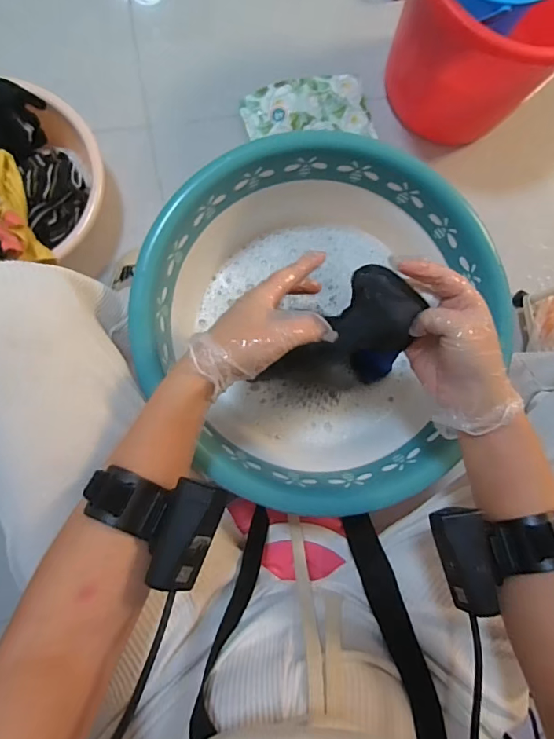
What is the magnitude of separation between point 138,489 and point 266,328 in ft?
0.477

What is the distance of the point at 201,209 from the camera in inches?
17.53

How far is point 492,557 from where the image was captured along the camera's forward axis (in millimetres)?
330

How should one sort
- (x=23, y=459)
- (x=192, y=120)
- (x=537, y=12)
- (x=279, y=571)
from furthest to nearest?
(x=192, y=120), (x=537, y=12), (x=279, y=571), (x=23, y=459)

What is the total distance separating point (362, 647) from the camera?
1.295ft

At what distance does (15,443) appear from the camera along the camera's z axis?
1.102ft

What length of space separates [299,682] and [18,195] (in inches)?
27.17

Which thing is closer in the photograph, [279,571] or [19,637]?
[19,637]

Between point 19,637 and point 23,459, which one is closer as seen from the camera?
point 19,637

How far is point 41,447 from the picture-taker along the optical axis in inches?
13.34

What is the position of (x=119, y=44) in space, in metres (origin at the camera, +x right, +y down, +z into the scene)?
(-0.294, -0.611, 0.817)

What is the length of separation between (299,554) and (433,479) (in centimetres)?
15.7

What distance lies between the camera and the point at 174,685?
38.5cm

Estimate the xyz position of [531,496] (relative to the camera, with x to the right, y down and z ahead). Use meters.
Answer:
(0.183, 0.090, 0.326)

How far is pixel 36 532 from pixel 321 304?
36.9 centimetres

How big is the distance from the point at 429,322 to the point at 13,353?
30.7cm

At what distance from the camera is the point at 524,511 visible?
12.81 inches

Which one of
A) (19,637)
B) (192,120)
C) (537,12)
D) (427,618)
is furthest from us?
(192,120)

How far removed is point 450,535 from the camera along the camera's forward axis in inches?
13.06

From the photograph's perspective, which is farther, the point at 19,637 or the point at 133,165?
the point at 133,165

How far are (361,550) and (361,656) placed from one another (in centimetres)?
12.7

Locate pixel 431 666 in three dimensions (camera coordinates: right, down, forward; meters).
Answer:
(0.132, 0.250, 0.401)

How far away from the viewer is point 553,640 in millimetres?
312
